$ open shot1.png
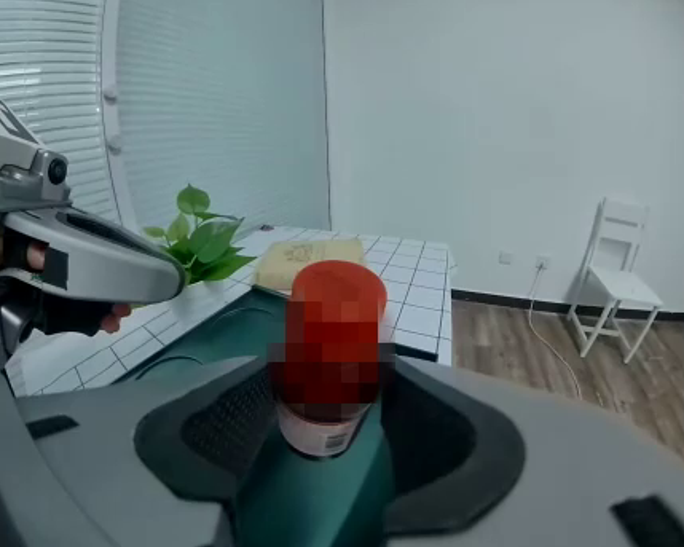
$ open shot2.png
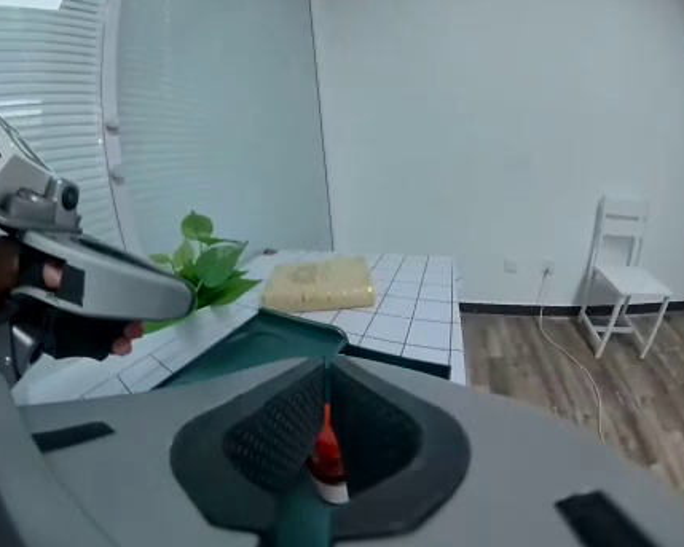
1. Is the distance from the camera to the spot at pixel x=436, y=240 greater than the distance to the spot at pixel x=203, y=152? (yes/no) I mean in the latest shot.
yes
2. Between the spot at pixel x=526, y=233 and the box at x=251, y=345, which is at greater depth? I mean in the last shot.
That's the spot at pixel x=526, y=233.
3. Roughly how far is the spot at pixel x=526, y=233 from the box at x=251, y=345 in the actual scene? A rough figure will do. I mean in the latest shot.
About 170 cm.
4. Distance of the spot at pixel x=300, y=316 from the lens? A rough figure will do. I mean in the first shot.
Close to 9 cm.
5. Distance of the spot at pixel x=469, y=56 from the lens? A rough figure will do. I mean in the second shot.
Maybe 97 cm.
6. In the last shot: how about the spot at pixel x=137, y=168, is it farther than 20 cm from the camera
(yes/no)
yes
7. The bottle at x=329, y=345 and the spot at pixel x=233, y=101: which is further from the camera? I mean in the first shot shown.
the spot at pixel x=233, y=101
